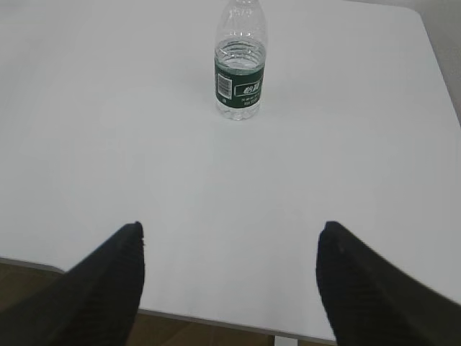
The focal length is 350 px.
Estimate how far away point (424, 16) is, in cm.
67.1
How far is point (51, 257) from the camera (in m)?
0.34
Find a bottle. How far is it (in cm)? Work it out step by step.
Position in the image: (240, 47)
Endpoints: (215, 60), (264, 60)
Size in the image = 264 − 215 = 49 px
Physical size ≈ 5.6 cm
Distance from the camera = focal length × physical size ÷ size in the image = 350 × 5.6 ÷ 49 = 40.0 cm
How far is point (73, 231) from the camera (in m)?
0.36
